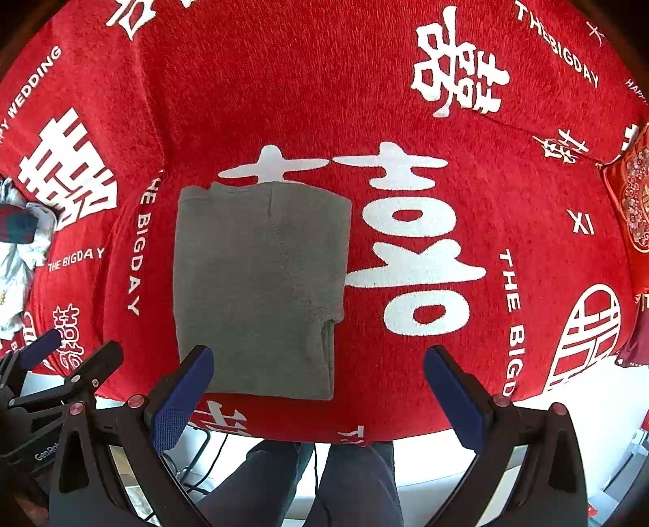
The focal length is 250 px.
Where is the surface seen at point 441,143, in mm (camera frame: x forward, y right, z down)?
(352, 215, -228)

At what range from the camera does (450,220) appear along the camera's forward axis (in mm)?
318

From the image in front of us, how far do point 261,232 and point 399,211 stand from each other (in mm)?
189

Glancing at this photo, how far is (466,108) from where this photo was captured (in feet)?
0.969

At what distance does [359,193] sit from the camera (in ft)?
1.098

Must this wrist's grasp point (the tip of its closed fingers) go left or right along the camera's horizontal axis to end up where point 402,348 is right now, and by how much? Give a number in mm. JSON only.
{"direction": "right", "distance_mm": 104}

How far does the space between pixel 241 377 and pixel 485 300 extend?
1.104 feet

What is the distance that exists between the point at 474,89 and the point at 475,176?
0.509 ft

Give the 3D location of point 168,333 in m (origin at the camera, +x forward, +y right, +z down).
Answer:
(0.314, -0.223, 0.089)

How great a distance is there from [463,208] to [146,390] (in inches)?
23.76

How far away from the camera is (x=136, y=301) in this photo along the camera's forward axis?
32.9 cm

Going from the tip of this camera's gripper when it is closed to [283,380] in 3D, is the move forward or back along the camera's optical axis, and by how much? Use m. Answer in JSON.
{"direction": "forward", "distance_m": 0.126}

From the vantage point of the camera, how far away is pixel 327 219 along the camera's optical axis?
294mm

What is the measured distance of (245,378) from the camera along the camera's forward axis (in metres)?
0.258

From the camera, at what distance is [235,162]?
36.3cm

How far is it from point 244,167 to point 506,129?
1.661ft

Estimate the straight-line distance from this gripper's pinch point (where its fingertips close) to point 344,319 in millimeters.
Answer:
173

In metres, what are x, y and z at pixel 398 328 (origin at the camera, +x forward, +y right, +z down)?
(0.293, 0.100, 0.068)

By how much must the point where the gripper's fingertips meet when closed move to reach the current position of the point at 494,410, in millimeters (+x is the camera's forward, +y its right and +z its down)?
(-72, 57, 9)

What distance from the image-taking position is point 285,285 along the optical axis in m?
0.269

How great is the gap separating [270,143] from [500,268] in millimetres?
413

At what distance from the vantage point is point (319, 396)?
24.9 cm
